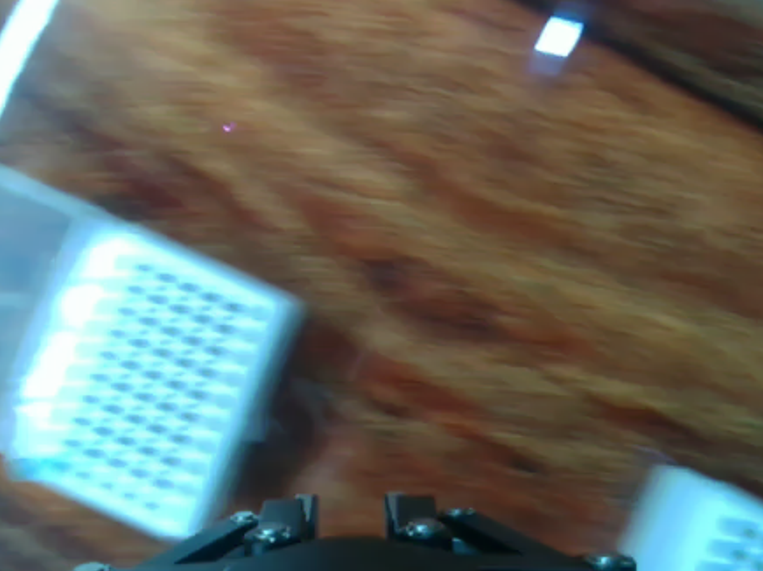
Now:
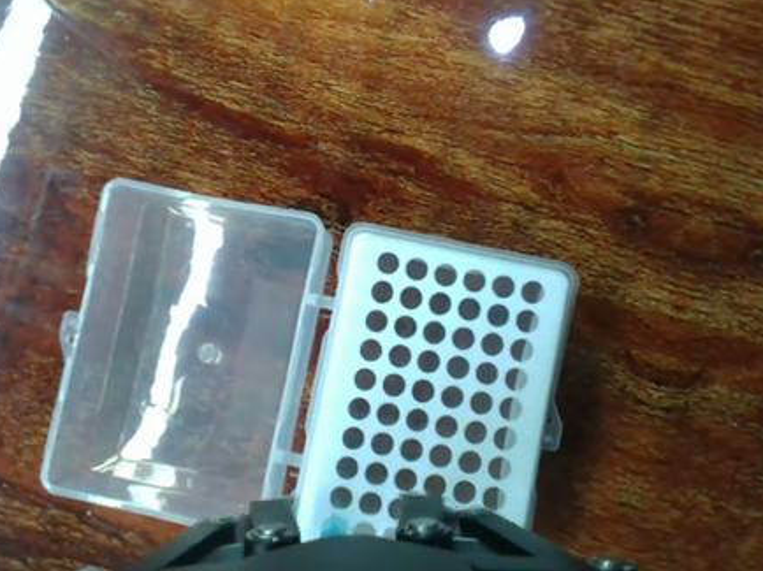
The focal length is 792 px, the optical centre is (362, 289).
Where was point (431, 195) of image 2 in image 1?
[214, 214]
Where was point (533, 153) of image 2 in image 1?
[308, 199]
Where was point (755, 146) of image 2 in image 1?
[495, 233]
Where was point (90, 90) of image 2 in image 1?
out of view
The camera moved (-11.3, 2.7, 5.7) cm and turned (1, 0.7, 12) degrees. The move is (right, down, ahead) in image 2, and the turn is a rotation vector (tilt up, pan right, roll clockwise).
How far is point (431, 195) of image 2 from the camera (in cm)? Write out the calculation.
Same point in image 1: (214, 214)
Lens distortion: small
Corrected for the turn = (214, 214) rotated by (-1, -0.7, -12) degrees = (193, 261)
Shift in x = 193 - 431 = -238 px
Pixels from centre = 193 - 362 = -169 px
Depth = (focal length * move right - pixels from centre * move ahead) / shift = (792 * (-11.3) - (-169) * 5.7) / (-238) = (-8949.6 - (-963.3)) / (-238) = -7986.3 / (-238) = 33.6 cm
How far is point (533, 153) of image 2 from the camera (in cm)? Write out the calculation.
Same point in image 1: (308, 199)
Lens distortion: small
Corrected for the turn = (308, 199) rotated by (-1, -0.7, -12) degrees = (282, 227)
Shift in x = 282 - 533 = -251 px
Pixels from centre = 282 - 362 = -80 px
Depth = (focal length * move right - pixels from centre * move ahead) / shift = (792 * (-11.3) - (-80) * 5.7) / (-251) = (-8949.6 - (-456)) / (-251) = -8493.6 / (-251) = 33.8 cm
